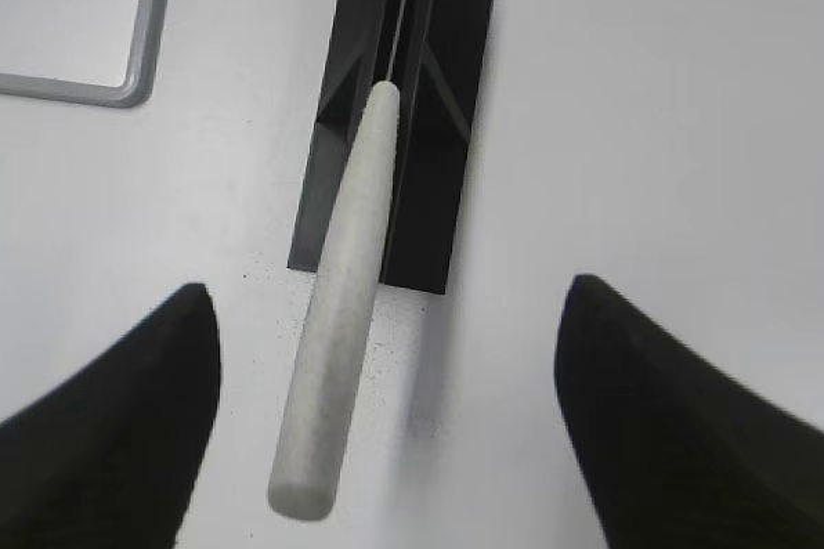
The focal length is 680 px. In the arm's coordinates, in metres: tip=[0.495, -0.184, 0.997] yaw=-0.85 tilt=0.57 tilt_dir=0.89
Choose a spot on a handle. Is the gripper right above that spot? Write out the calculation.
Handle: at (343, 302)
Spot straight below the gripper: (431, 301)
Offset right in the image ≈ -0.019 m
Offset up in the image ≈ 0.004 m
Image right, in the arm's axes = (cos(yaw), sin(yaw)) = (cos(-0.85), sin(-0.85)) = (0.660, -0.751)
Image up, in the arm's axes = (-sin(yaw), cos(yaw)) = (0.751, 0.660)
Move = offset right * image right + offset up * image up = -0.019 * (0.660, -0.751) + 0.004 * (0.751, 0.660) = (-0.010, 0.017) m
Goal = tip + move = (0.495, -0.184) + (-0.010, 0.017) = (0.485, -0.167) m
Length of the move = sqrt((-0.010)^2 + 0.017^2) = 0.01972 m
Lined up (within 0.02 m)? 0.01972 < 0.02, so yes
